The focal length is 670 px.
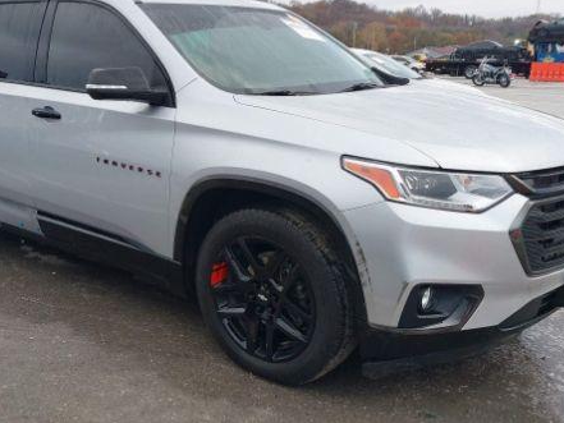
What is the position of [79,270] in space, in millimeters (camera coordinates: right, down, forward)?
(-1428, 416, 4633)

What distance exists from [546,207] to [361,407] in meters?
1.16

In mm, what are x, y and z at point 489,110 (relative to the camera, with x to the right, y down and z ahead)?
(1003, -490, 3310)

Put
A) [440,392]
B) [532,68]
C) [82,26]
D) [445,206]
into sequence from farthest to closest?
[532,68] → [82,26] → [440,392] → [445,206]

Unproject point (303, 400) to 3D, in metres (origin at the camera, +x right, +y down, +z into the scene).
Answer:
(0.10, 0.85, 3.00)

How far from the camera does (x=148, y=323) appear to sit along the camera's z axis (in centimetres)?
379

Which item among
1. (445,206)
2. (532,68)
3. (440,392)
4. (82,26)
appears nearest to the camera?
(445,206)

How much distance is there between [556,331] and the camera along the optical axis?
3864 mm

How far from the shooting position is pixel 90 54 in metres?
3.68

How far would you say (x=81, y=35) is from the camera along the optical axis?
375 centimetres

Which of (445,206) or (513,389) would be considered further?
(513,389)

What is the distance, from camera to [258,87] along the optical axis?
3.29 meters

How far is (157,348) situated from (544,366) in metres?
1.98

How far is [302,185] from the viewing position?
2722 mm

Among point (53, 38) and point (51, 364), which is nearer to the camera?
point (51, 364)

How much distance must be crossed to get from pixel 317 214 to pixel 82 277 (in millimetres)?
2356

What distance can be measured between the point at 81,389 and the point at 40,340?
619 millimetres

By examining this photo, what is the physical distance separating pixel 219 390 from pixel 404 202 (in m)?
1.26

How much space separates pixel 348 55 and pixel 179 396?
240 cm

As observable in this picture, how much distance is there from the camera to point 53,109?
12.2ft

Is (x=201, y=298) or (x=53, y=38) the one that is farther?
(x=53, y=38)

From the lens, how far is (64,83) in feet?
12.3

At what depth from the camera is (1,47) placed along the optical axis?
424cm
